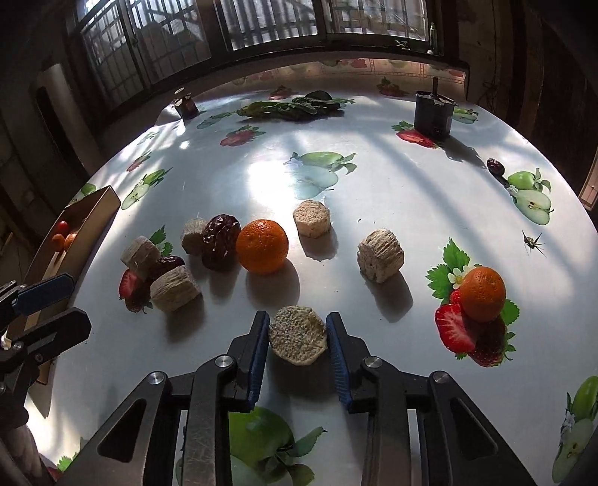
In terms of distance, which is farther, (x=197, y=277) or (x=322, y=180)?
(x=322, y=180)

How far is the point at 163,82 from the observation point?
104.8 centimetres

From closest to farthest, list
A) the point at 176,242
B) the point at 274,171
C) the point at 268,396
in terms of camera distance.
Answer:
the point at 268,396
the point at 176,242
the point at 274,171

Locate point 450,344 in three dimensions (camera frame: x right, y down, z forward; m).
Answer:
(0.091, 0.050, 0.105)

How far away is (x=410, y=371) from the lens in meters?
0.103

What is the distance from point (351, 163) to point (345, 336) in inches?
7.40

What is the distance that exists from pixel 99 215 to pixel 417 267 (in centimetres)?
38.1

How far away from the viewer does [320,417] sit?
0.321ft

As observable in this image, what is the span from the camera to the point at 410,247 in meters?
0.150

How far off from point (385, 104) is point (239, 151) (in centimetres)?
29.8

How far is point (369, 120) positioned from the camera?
29.4 centimetres

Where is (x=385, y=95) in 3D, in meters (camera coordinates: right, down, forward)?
(0.199, -0.355, 0.381)

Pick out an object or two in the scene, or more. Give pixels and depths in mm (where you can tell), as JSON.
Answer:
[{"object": "insect", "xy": [530, 240]}, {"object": "table", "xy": [373, 180], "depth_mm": 201}, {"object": "single date", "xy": [496, 166]}, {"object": "small jar", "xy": [186, 106], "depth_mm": 501}, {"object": "dark pot", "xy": [434, 112], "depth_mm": 220}, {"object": "large date", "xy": [220, 240], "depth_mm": 156}]

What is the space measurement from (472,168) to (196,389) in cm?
31.8

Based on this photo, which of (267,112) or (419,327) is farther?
(267,112)

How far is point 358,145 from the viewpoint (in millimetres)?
246

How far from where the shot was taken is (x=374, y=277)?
0.137 m

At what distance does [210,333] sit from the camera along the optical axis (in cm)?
13.7
